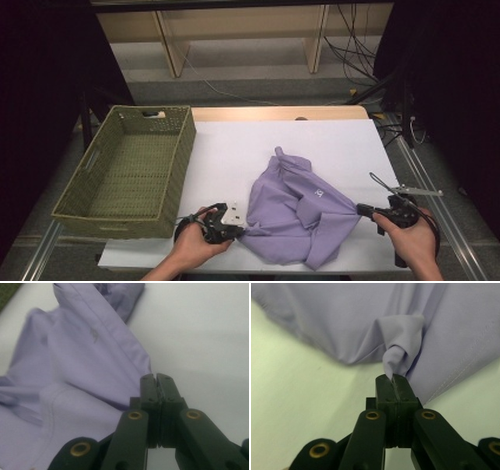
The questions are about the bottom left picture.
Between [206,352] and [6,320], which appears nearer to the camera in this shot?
[206,352]

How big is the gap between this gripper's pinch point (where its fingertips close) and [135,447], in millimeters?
62

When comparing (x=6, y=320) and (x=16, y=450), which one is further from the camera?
(x=6, y=320)

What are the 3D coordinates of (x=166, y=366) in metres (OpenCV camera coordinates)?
(0.047, -0.011, 0.182)

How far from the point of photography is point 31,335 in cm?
28.6

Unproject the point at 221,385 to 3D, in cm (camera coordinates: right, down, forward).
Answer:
(9.0, 0.8, 14.8)

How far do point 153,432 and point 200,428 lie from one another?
2.6 centimetres

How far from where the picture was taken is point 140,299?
24.6 centimetres

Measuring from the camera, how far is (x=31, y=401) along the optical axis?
0.241 metres

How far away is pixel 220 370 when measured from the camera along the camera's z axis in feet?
0.507

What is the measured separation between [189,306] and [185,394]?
11.4 cm

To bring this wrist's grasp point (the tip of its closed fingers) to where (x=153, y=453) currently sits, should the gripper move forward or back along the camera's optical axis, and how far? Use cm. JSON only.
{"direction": "forward", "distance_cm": 3.9}

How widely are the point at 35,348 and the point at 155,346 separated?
0.196m

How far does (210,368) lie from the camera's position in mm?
159

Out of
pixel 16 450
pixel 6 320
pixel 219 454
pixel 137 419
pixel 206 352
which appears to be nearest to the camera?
pixel 219 454

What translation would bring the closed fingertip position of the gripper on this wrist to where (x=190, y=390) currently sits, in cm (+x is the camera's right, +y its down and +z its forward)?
(4.5, 0.7, 4.8)

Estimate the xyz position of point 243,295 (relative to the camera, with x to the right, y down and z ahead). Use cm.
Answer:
(13.3, -9.1, 17.6)

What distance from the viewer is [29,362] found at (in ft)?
0.915

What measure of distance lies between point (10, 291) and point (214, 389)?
52.2 cm

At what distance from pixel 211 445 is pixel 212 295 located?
7.96 inches

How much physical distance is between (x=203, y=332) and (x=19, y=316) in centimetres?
38.9

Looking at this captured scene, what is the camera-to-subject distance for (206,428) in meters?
0.059

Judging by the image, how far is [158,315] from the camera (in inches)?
8.59

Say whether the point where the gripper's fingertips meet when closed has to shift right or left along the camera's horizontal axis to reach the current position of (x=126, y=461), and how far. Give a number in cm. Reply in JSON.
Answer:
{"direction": "left", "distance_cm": 1.9}

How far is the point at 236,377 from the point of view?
0.145 m

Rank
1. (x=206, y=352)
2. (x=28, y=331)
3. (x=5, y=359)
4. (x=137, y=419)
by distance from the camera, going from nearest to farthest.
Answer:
(x=137, y=419) < (x=206, y=352) < (x=28, y=331) < (x=5, y=359)
